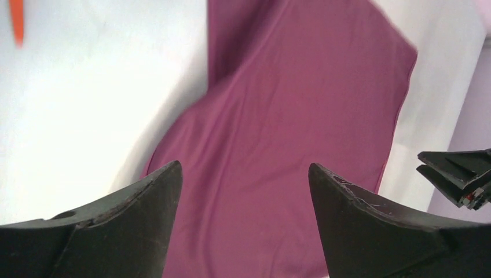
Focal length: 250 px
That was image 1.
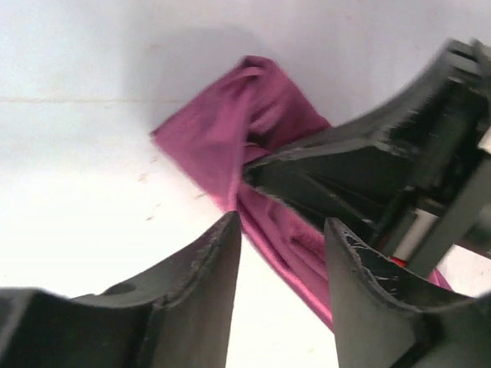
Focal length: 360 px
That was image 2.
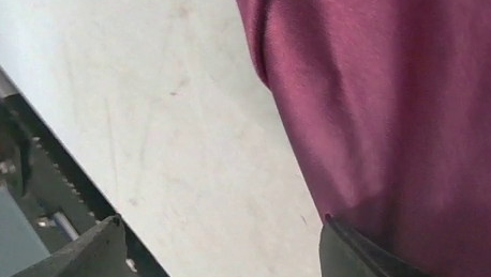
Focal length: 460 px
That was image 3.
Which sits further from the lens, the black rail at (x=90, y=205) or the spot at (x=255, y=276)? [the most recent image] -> the black rail at (x=90, y=205)
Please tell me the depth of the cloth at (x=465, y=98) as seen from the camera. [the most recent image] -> 11.6 cm or so.
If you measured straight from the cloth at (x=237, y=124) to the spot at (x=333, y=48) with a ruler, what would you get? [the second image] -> About 9.4 cm apart.
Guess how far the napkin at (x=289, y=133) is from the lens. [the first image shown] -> 34.5 cm from the camera.
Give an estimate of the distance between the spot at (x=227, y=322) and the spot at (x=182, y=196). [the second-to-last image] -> They're about 9.6 cm apart.
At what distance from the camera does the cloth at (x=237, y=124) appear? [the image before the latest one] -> 17.7 cm.
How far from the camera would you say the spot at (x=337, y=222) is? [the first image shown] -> Somewhere near 10.3 cm.
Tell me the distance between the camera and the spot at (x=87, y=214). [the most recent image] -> Somewhere near 31.3 cm.
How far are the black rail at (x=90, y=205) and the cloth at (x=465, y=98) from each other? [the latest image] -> I get 25.6 cm.
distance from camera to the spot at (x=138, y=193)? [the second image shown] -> The spot at (x=138, y=193) sits about 20.1 cm away.
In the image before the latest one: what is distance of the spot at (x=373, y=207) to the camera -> Depth: 16.0 cm.
